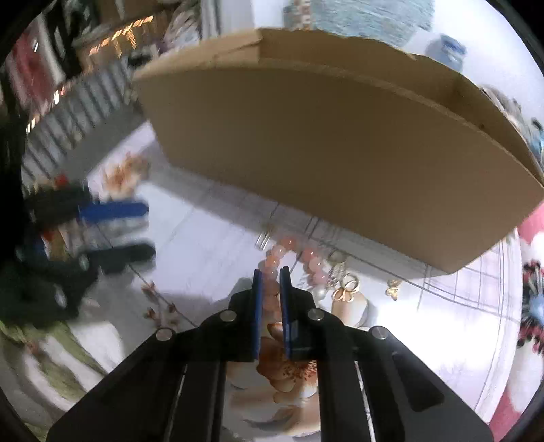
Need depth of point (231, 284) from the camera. 13.6 cm
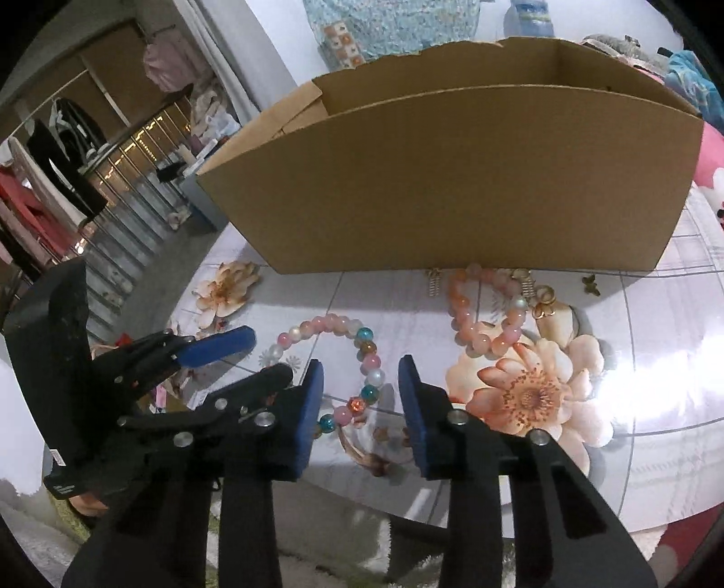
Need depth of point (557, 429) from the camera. 9.0 cm
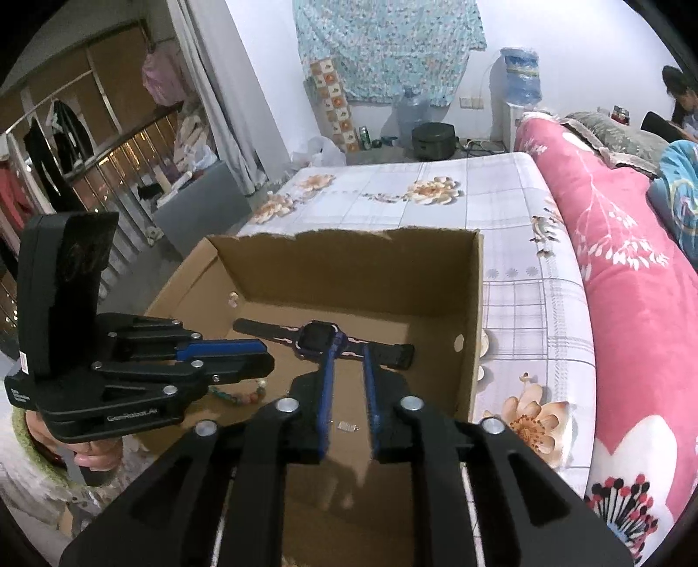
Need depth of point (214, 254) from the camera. 29.9 cm
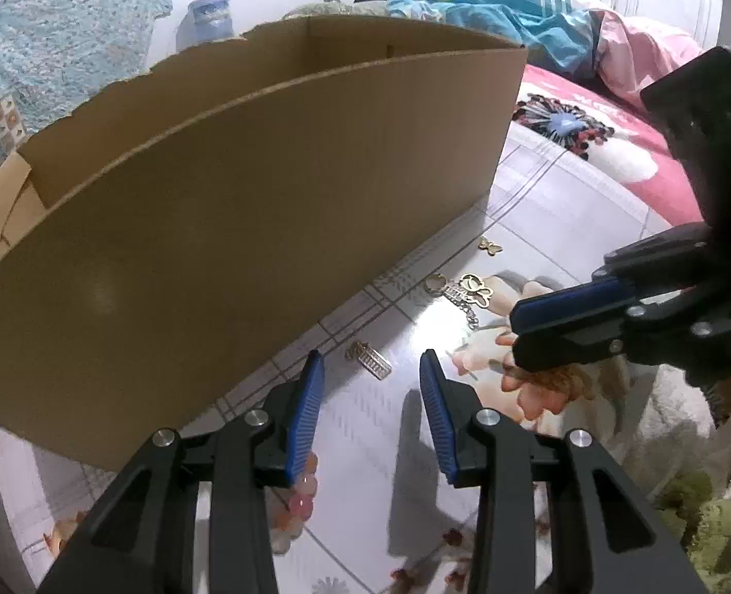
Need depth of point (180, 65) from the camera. 17.0 cm
